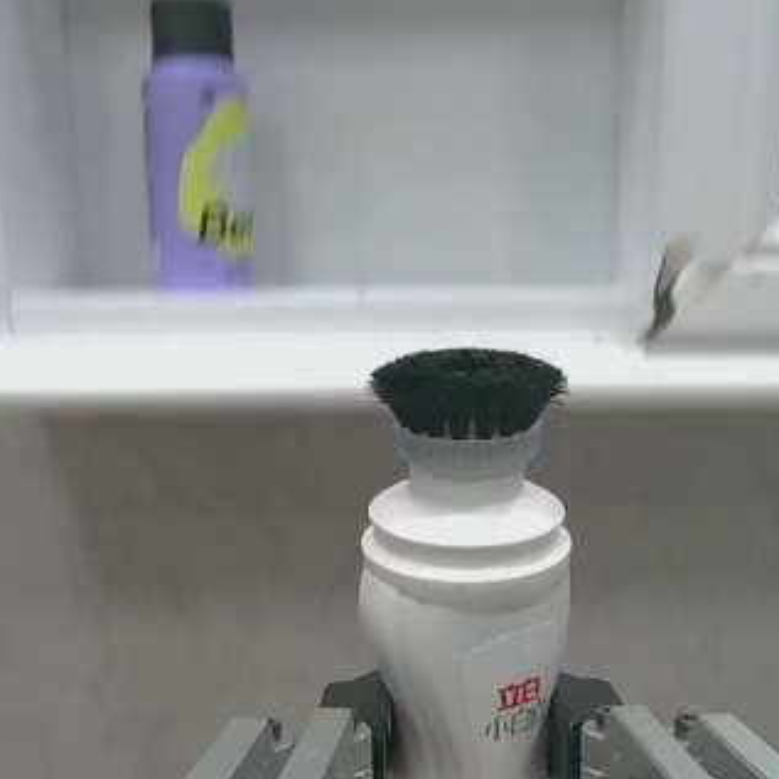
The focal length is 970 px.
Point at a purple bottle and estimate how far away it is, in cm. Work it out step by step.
Location: (197, 97)
Opposite edges: (147, 142), (248, 139)
Size in the image = √((248 − 147)² + (142 − 139)²) = 101 px
Actual size ≈ 4.5 cm
Depth = focal length × actual size / size in the image = 970 × 4.5 / 101 = 43.2 cm
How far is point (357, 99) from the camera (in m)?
0.464
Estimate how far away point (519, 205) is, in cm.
47.6
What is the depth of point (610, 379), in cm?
38.5
